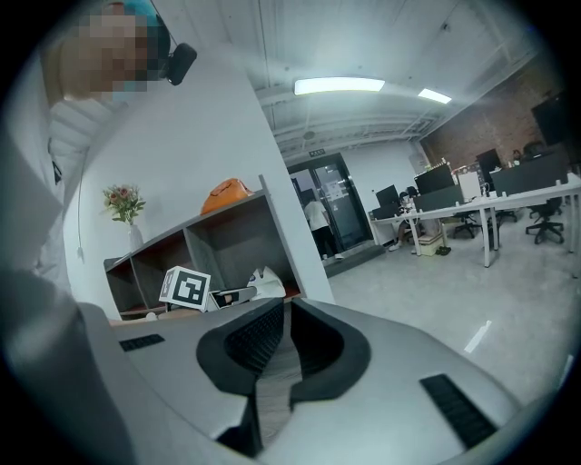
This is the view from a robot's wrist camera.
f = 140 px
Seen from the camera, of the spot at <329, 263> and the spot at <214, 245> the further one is the spot at <329, 263>.
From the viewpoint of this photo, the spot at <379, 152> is 3120 mm away.
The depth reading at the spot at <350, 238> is 3220 mm.
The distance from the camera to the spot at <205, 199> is 469 mm.
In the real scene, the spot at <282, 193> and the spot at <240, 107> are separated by 484 mm, point to point.
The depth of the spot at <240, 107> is 486 mm.
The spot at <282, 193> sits 470 mm from the camera.
